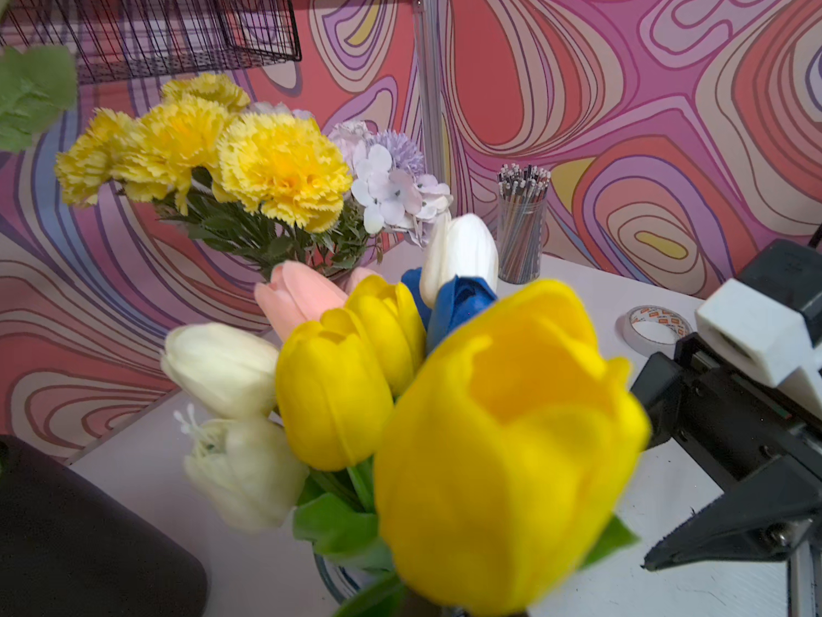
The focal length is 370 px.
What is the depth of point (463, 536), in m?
0.070
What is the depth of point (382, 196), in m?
0.293
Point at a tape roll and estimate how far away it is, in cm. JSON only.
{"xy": [658, 321], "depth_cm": 57.6}
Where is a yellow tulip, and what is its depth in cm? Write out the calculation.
Position in the image: (333, 392)
Opposite edges: (302, 323), (357, 463)
Size in pixels = √((357 − 302)² + (463 − 323)²) = 150 px
Actual size ≈ 4.3 cm
Distance from the camera = focal length × actual size / size in pixels = 370 × 4.3 / 150 = 10.6 cm
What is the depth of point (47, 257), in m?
0.414
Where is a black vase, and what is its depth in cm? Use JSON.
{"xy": [49, 560], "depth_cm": 21.9}
